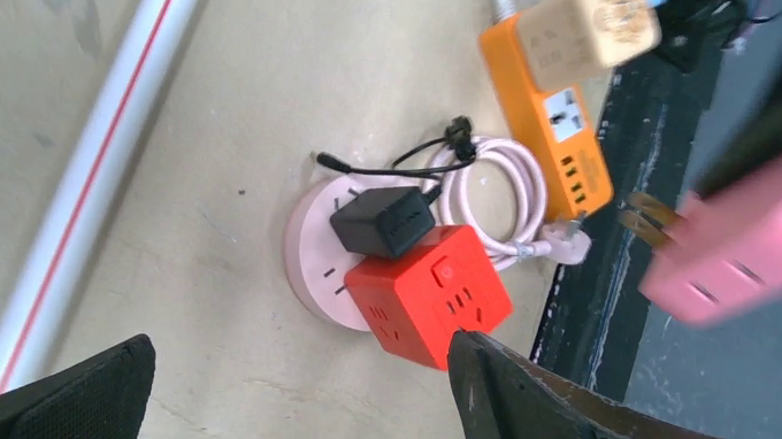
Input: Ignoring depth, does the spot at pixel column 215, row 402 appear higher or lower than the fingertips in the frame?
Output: In the frame, the spot at pixel column 215, row 402 appears lower than the fingertips.
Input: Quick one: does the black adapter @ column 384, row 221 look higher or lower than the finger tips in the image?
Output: In the image, the black adapter @ column 384, row 221 appears higher than the finger tips.
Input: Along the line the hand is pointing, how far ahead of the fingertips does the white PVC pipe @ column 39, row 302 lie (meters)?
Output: Along the tool axis, the white PVC pipe @ column 39, row 302 sits beyond the tool tip by 0.063 metres.
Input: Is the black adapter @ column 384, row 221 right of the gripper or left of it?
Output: From the hand's current position, the black adapter @ column 384, row 221 is to the right.
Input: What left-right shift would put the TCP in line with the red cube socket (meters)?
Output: Relative to the jaws, the side-to-side position of the red cube socket is 0.057 metres to the right.
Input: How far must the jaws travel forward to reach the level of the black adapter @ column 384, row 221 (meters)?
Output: Depth-wise, along the approach, the black adapter @ column 384, row 221 lies in front of the fingers by 0.101 metres.
